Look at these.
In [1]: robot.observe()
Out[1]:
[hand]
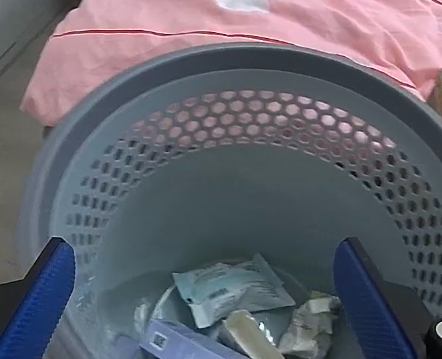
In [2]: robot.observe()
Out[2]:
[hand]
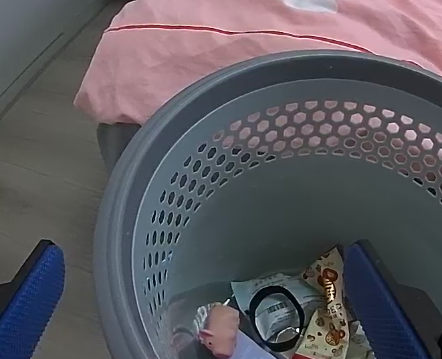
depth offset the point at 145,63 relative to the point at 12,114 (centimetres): -67.7
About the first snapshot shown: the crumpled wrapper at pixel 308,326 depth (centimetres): 36.3
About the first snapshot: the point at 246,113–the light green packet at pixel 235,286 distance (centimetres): 17.9
